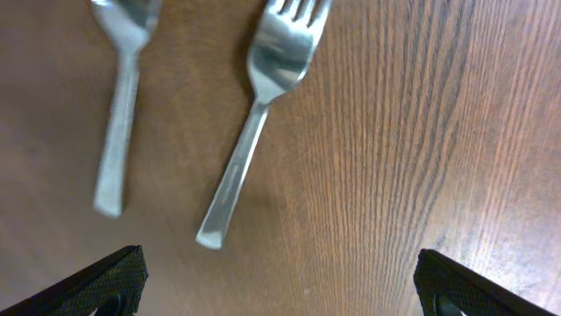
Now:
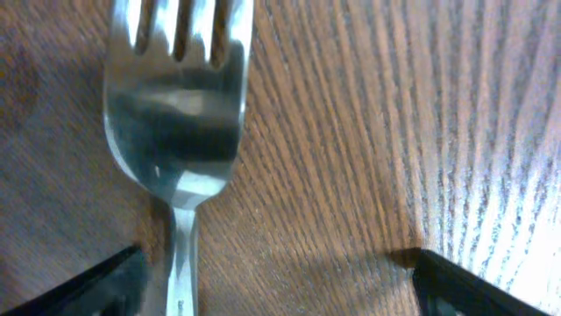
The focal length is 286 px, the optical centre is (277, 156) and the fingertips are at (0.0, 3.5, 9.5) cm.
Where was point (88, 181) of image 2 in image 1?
[213, 79]
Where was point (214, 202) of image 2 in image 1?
[276, 105]
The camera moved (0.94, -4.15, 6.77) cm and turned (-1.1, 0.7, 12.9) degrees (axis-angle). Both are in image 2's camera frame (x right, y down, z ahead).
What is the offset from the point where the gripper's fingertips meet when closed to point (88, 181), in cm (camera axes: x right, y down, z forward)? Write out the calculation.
Match in image 1: (213, 79)
Lens distortion: small
Corrected for the turn = (213, 79) rotated by (1.1, -0.7, -12.9) degrees = (193, 90)
Disparity in x = 193 - 88 = 105 px
Pixels from centre = 193 - 277 = -84 px
Depth = (focal length * move right - pixels from centre * move ahead) / disparity = (286 * 0.94 - (-84) * 6.77) / 105 = (268.84 - (-568.68)) / 105 = 837.52 / 105 = 8.0 cm
Right of the camera = (x - centre x) * depth / focal length = (88 - 277) * 8.0 / 286 = -5.3 cm
Down from the camera = (y - centre y) * depth / focal length = (181 - 156) * 8.0 / 286 = 0.7 cm
Offset = (right, down, depth) - fingertips = (-5.3, 0.7, 8.0) - (0.0, 3.5, 9.5) = (-5.3, -2.8, -1.5) cm
Between the fingers? no
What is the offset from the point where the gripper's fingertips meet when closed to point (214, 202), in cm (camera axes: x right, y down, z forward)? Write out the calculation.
Match in image 1: (276, 105)
Lens distortion: small
Corrected for the turn = (276, 105) rotated by (1.1, -0.7, -12.9) degrees = (261, 101)
Disparity in y = 101 - 202 = -101 px
Pixels from centre = 101 - 156 = -55 px
Depth = (focal length * move down - pixels from centre * move ahead) / disparity = (286 * (-4.15) - (-55) * 6.77) / (-101) = (-1186.9 - (-372.35)) / (-101) = -814.55 / (-101) = 8.1 cm
Right of the camera = (x - centre x) * depth / focal length = (214 - 277) * 8.1 / 286 = -1.8 cm
Down from the camera = (y - centre y) * depth / focal length = (202 - 156) * 8.1 / 286 = 1.3 cm
Offset = (right, down, depth) - fingertips = (-1.8, 1.3, 8.1) - (0.0, 3.5, 9.5) = (-1.8, -2.2, -1.4) cm
Between the fingers? no
